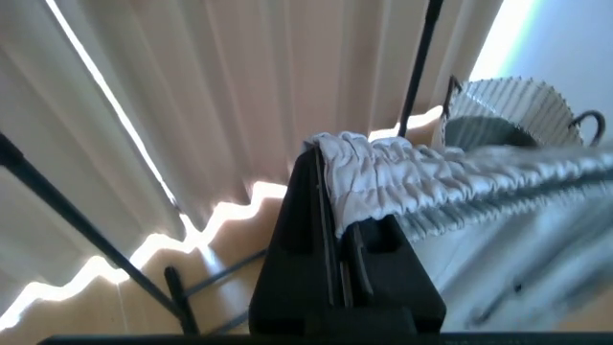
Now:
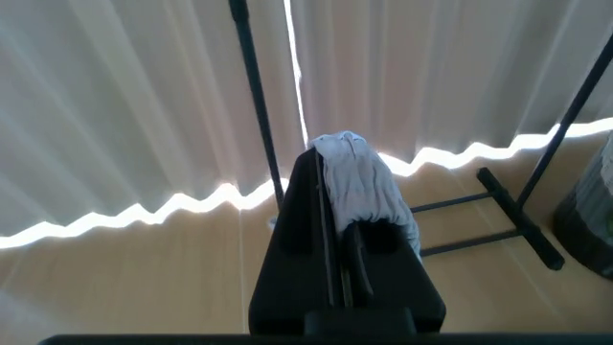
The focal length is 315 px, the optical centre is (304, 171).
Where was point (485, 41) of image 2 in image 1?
[323, 68]
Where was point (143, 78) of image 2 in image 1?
out of view
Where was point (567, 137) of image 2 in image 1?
[409, 128]
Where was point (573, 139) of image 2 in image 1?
[413, 130]
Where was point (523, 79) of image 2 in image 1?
[364, 91]
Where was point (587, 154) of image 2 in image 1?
[426, 141]
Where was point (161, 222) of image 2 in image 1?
[14, 324]
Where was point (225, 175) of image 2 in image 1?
[87, 249]
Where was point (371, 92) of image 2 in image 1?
[227, 134]
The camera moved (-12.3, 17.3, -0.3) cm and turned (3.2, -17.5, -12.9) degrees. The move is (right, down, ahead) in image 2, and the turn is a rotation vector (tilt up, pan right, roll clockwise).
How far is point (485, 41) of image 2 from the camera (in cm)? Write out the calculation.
Same point in image 1: (323, 68)
Lens distortion: small
With the camera's turn undone = (323, 68) rotated by (-3.2, 17.5, 12.9) degrees = (445, 98)
Parallax in y = 98 − 41 = 57 px
Pixels from centre = 98 − 171 = -73 px
Depth = (focal length × move down − pixels from centre × move ahead) / parallax = (315 × 17.3 − (-73) × (-0.3)) / 57 = (5449.5 − 21.9) / 57 = 5427.6 / 57 = 95.2 cm
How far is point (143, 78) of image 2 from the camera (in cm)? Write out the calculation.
Same point in image 1: out of view, so can't triangulate
Depth by eye ≈ 83.8 cm
